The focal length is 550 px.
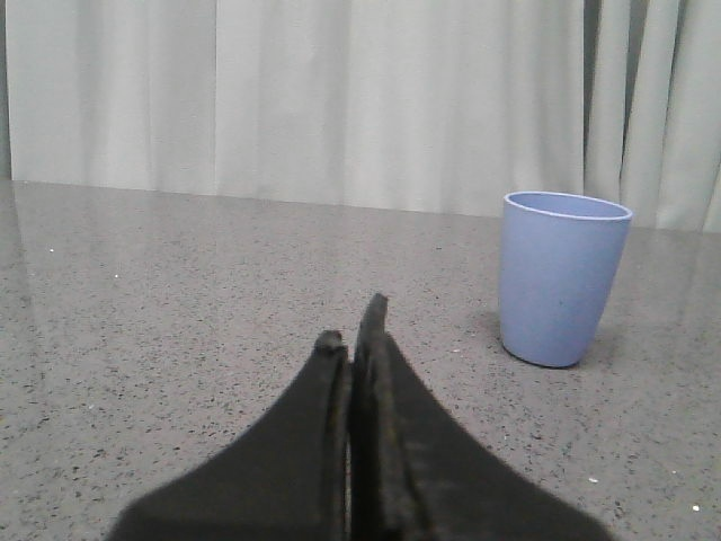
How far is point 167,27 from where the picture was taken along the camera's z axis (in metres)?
0.721

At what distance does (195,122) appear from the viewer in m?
0.757

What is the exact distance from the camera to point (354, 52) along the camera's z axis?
728 millimetres

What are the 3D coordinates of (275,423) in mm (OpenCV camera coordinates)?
(-13, 26, 81)

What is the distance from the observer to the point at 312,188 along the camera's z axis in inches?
31.04

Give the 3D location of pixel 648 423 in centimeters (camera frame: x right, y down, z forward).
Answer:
(16.2, 10.0, 31.5)

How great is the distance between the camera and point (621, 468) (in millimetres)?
274

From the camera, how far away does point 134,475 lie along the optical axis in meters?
0.246

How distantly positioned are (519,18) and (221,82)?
39.7 cm

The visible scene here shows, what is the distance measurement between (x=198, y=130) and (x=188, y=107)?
0.032m

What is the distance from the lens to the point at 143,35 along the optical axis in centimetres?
72.5

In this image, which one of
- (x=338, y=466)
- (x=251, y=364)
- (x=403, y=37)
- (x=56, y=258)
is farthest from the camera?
(x=403, y=37)

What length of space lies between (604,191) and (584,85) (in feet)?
0.493

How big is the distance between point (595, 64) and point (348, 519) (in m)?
0.765

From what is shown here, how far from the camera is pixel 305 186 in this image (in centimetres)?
78.7

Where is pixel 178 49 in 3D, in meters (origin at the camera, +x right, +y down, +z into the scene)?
(-0.239, -0.257, 0.728)

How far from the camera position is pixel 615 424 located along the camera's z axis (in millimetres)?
311

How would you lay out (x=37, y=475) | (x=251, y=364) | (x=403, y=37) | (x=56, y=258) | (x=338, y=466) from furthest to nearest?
(x=403, y=37) → (x=56, y=258) → (x=251, y=364) → (x=37, y=475) → (x=338, y=466)

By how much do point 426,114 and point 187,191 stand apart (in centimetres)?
35.3

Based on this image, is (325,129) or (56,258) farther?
(325,129)

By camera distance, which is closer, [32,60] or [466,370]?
[466,370]

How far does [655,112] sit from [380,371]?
793 mm

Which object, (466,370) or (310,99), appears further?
(310,99)
